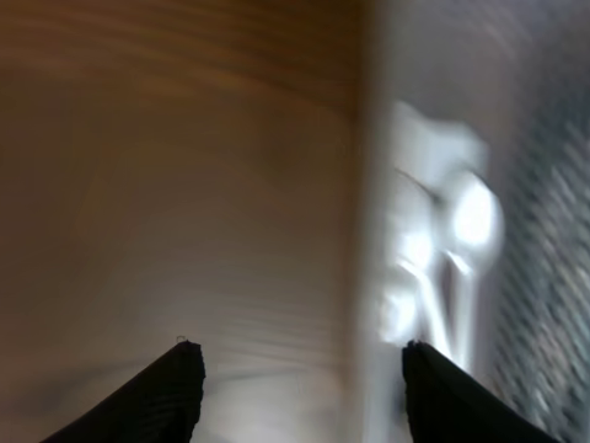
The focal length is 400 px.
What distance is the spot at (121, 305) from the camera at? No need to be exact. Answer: Approximately 0.28m.
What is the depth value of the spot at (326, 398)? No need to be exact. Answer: Estimated at 0.29m.
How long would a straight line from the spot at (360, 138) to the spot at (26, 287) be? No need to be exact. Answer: Roughly 0.25m in a straight line.
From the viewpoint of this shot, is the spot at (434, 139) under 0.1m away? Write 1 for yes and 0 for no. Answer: 0
